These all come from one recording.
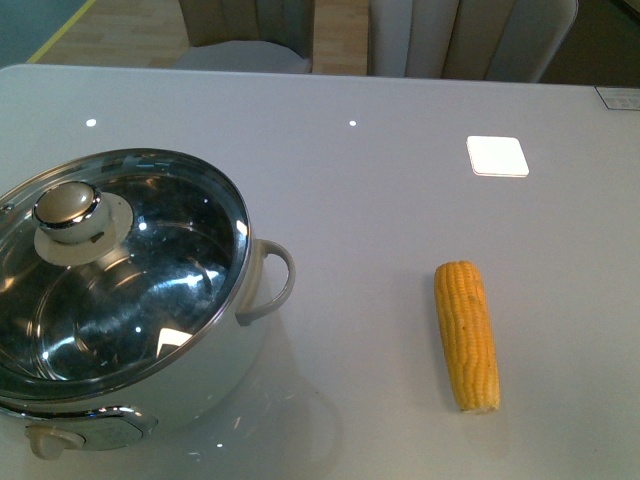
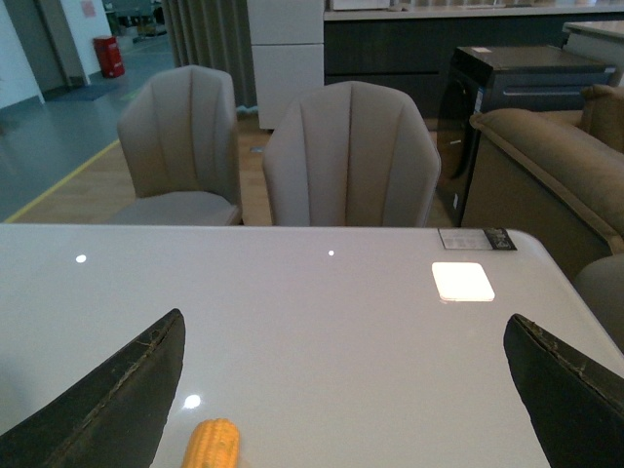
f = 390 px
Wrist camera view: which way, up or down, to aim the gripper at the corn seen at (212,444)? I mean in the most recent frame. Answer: Down in the wrist-cam view.
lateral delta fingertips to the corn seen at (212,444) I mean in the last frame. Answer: About 10.5 centimeters left.
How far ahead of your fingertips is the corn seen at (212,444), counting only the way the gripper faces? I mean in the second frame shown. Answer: 14.5 centimeters ahead.
